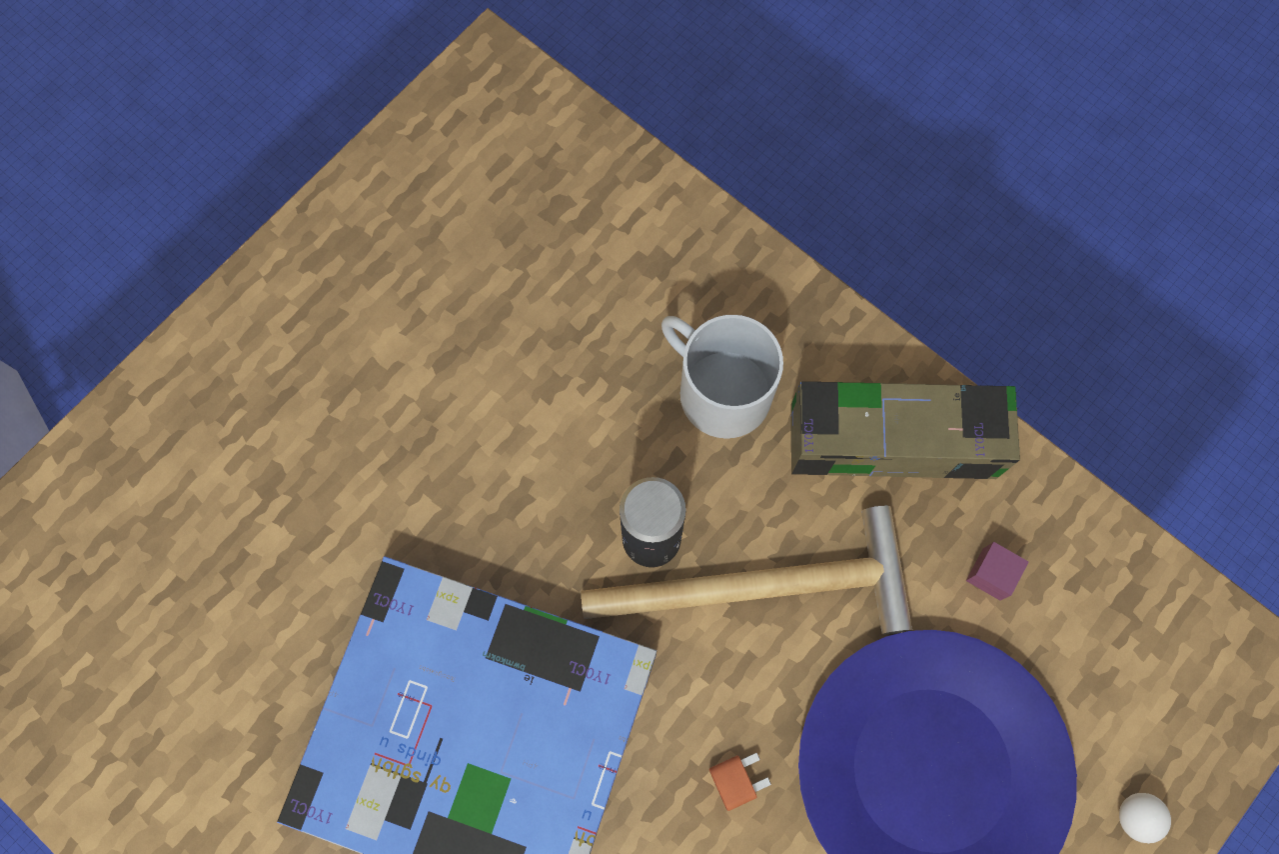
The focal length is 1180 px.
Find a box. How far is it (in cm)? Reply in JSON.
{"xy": [467, 726], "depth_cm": 98.4}
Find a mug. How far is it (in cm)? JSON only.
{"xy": [726, 373], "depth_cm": 110.9}
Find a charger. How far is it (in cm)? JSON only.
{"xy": [736, 781], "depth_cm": 99.4}
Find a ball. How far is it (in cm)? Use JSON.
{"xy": [1145, 818], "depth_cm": 96.7}
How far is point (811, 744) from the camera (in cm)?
100.3
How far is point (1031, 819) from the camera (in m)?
0.993
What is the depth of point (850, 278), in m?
2.032
